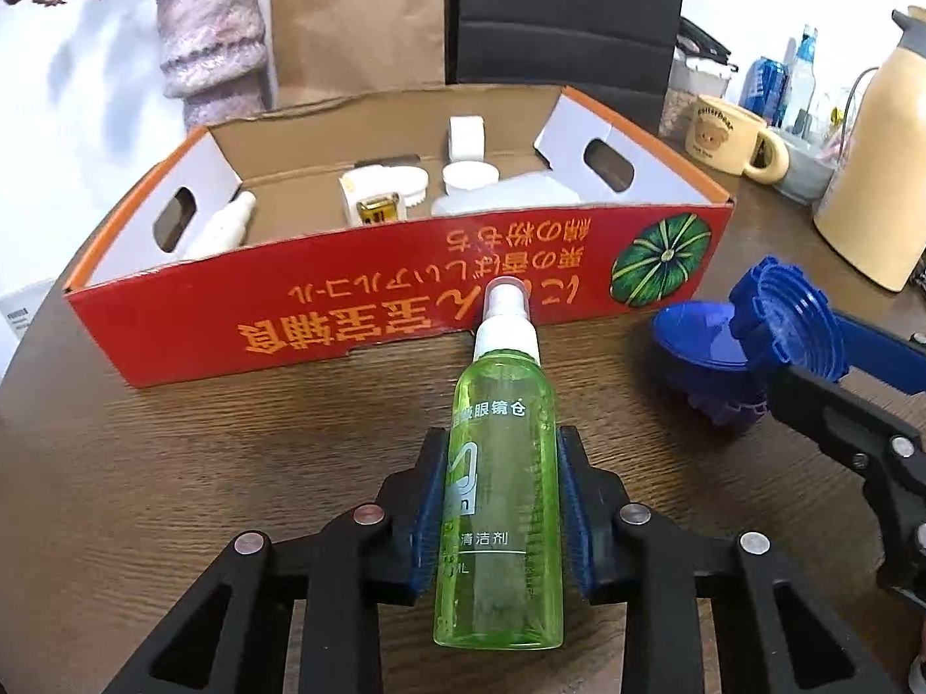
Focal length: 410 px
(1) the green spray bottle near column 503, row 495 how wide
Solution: 29 mm
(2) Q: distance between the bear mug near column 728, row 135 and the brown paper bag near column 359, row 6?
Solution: 436 mm
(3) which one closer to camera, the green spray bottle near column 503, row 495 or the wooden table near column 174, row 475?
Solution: the green spray bottle
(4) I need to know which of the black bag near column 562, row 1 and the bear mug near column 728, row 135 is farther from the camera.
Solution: the bear mug
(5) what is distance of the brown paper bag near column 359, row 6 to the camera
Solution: 310 mm
